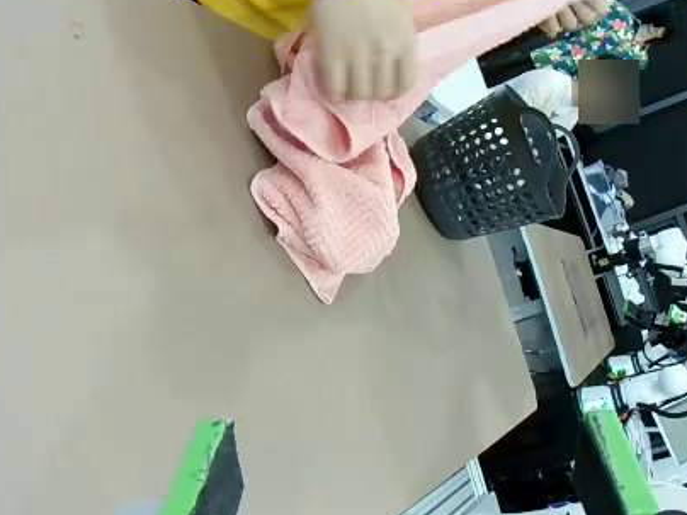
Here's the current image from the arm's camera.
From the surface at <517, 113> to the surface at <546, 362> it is one hundred thirty-two centimetres.
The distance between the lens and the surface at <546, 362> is one hundred ninety-eight centimetres.
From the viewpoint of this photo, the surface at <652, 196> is four hundred nine centimetres away.
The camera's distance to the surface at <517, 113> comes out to eighty-eight centimetres.
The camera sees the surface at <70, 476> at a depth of thirty-five centimetres.
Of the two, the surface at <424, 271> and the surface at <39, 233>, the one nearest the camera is the surface at <39, 233>.
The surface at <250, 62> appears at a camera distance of sixty-nine centimetres.
